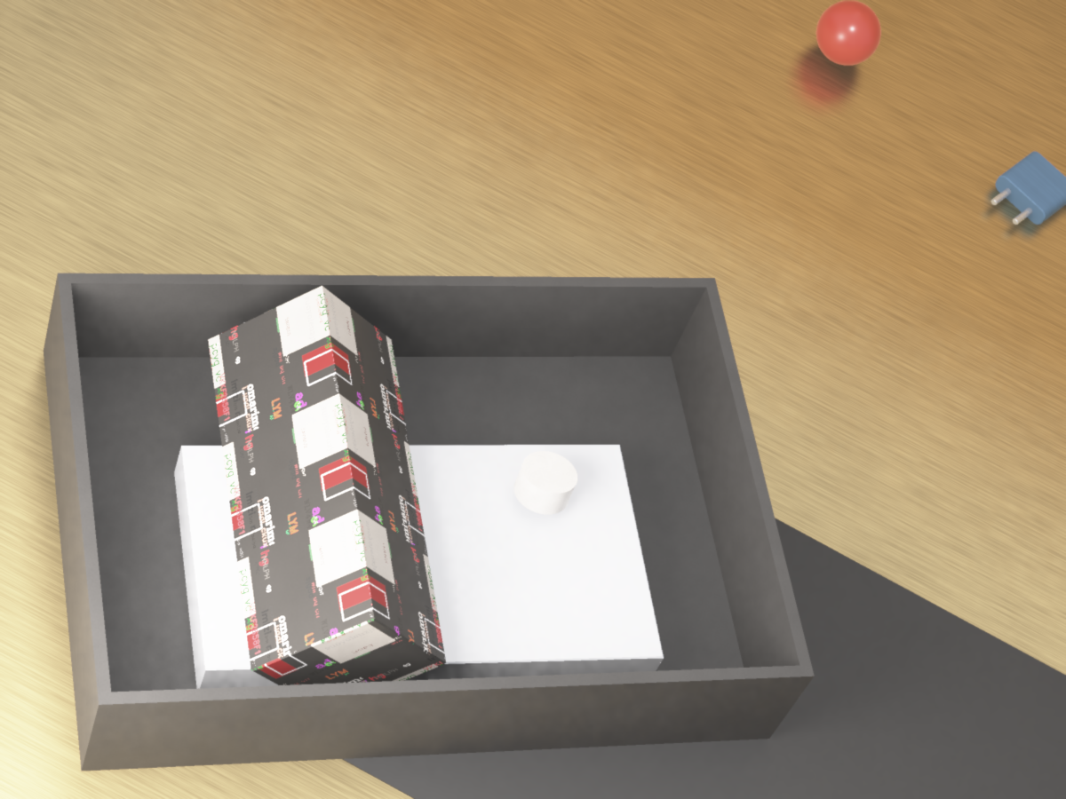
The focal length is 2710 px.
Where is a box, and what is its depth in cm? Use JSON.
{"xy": [323, 498], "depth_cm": 140.5}
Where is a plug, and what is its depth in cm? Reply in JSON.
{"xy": [1032, 188], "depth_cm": 176.8}
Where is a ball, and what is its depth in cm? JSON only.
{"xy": [848, 32], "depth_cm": 177.4}
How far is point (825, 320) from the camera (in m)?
1.681
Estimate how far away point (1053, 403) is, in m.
1.690
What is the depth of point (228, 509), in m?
1.459
